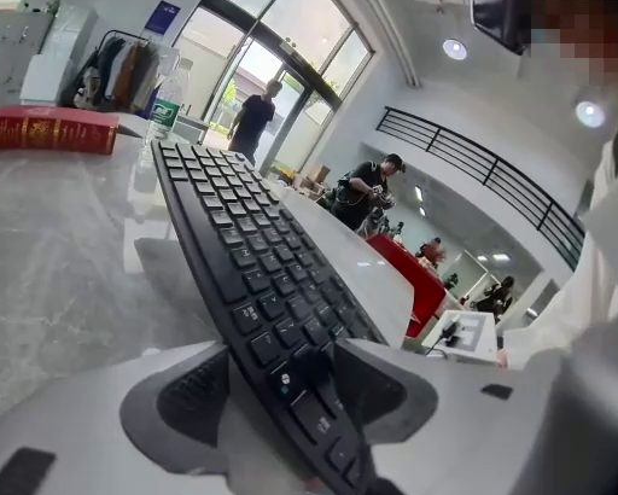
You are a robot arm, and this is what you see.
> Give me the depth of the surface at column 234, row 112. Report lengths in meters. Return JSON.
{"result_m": 2.65}
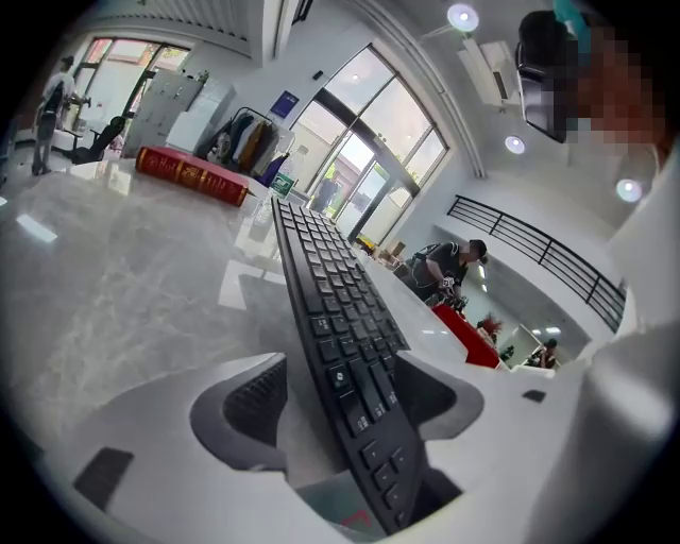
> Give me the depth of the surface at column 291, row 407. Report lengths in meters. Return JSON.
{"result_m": 0.09}
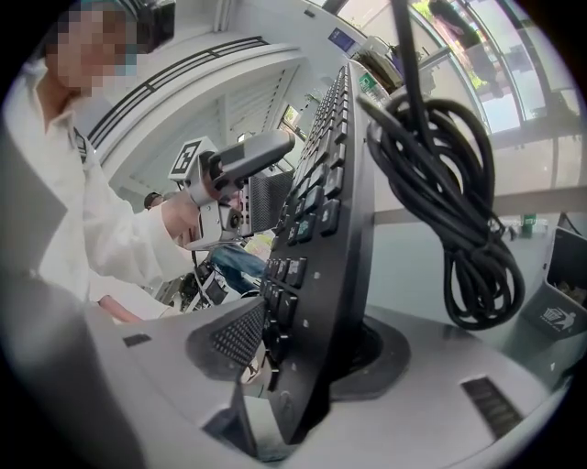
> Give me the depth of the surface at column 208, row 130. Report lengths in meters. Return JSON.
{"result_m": 2.21}
